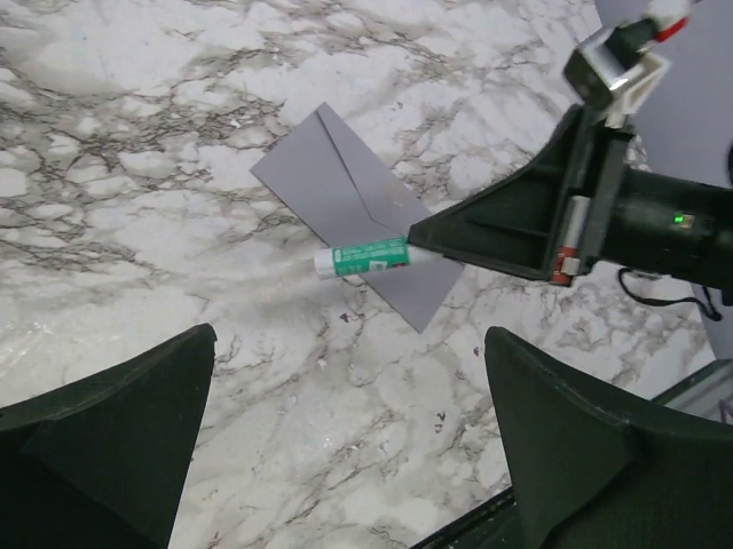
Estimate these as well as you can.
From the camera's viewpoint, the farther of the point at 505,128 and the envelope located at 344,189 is the point at 505,128.
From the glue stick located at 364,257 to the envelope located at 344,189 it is 16.8 centimetres.
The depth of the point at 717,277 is 24.5 centimetres.
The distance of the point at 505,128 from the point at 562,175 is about 34.5 centimetres.
